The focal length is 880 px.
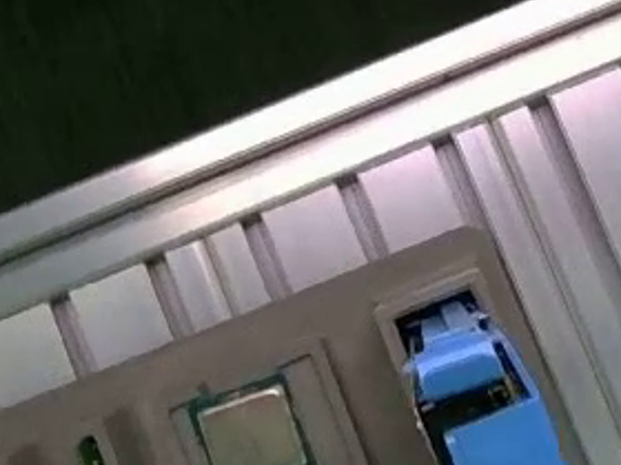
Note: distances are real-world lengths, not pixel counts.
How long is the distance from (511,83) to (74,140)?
95.1 centimetres

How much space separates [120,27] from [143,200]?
2.948ft

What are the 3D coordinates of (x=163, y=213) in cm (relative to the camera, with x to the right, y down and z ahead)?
(-5.5, -0.8, 34.5)

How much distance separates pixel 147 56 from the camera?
1.182 metres

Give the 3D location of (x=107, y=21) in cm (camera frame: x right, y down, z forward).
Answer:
(-26.8, -28.4, 118.7)

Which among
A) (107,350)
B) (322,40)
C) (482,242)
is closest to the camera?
(482,242)

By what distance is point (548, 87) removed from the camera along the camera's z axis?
32.7cm

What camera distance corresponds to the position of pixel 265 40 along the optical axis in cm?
116.5

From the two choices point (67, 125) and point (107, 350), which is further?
point (67, 125)

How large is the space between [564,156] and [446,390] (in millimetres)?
173

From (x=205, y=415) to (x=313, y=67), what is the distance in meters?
0.883

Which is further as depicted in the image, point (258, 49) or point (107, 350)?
point (258, 49)

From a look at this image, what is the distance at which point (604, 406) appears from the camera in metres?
0.324

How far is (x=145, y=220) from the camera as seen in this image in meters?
0.346

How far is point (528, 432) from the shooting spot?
6.99 inches

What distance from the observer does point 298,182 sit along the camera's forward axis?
0.338 metres

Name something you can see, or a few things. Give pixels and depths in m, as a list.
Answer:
- disk [493, 452]: 0.179 m

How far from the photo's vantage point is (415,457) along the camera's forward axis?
32.4cm
